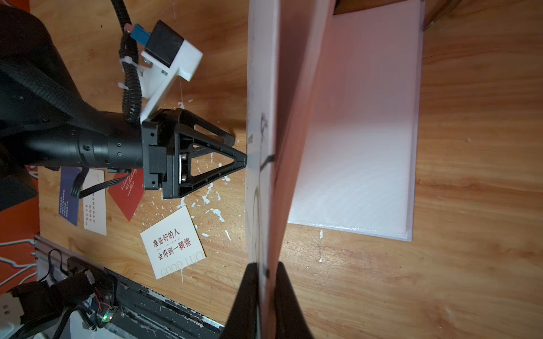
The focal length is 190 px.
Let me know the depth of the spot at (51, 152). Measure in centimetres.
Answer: Looks like 19.3 cm.
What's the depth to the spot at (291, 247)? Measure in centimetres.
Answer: It's about 27.2 cm away.
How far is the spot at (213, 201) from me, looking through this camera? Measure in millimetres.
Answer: Maybe 320 mm.
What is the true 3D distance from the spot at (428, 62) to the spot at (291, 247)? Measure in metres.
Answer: Roughly 0.264 m.
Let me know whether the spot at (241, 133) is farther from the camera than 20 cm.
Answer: Yes
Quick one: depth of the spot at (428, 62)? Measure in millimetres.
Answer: That's 206 mm.
